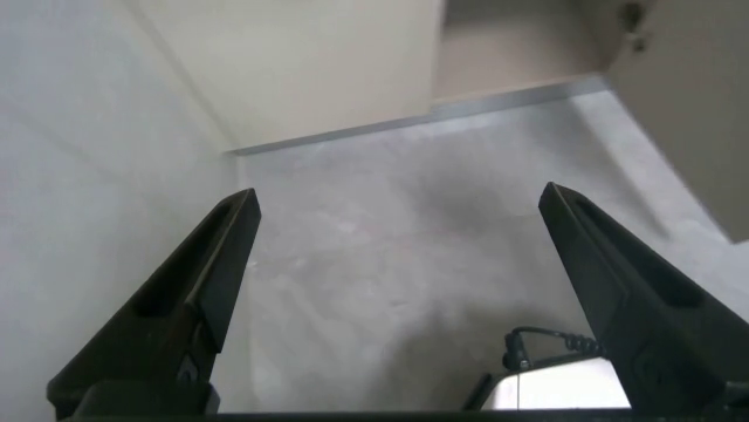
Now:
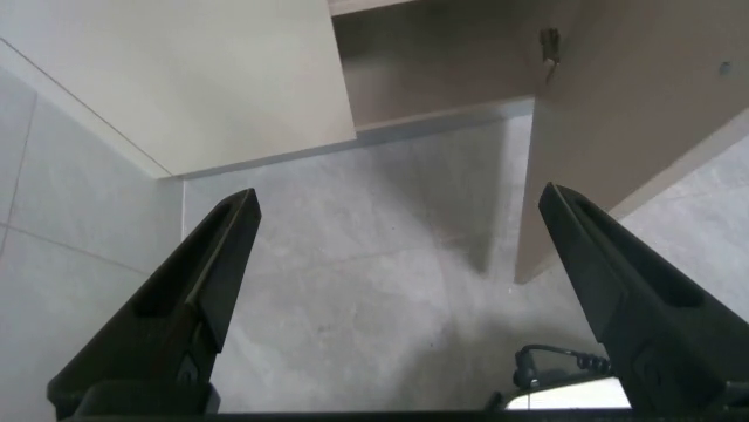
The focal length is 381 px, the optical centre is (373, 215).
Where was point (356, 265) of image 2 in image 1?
[424, 240]
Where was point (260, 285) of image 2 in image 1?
[328, 261]
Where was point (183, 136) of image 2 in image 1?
[262, 105]
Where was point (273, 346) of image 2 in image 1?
[346, 321]
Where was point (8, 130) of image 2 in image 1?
[120, 87]
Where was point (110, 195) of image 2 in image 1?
[192, 164]
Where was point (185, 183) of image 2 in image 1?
[241, 159]
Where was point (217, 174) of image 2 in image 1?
[274, 149]
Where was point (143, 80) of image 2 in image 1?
[243, 40]
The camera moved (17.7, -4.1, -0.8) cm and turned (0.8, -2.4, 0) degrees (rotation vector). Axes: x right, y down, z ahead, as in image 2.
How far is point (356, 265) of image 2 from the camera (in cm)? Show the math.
In image 1: (424, 240)
Lens distortion: small
Without the rotation = (424, 240) rotated by (-0.8, 2.4, 0) degrees = (440, 246)
Shift in x = 440 - 356 = 84 px
Pixels from centre = 440 - 373 = 67 px
Depth = (focal length × move right - pixels from centre × move ahead) / shift = (381 × 17.7 - 67 × (-0.8)) / 84 = (6743.7 - (-53.6)) / 84 = 6797.3 / 84 = 80.9 cm
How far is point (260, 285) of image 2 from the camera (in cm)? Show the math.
In image 1: (328, 261)
Lens distortion: small
Without the rotation = (328, 261) rotated by (-0.8, 2.4, 0) degrees = (344, 266)
Shift in x = 344 - 260 = 84 px
Pixels from centre = 344 - 373 = -29 px
Depth = (focal length × move right - pixels from centre × move ahead) / shift = (381 × 17.7 - (-29) × (-0.8)) / 84 = (6743.7 - 23.2) / 84 = 6720.5 / 84 = 80.0 cm
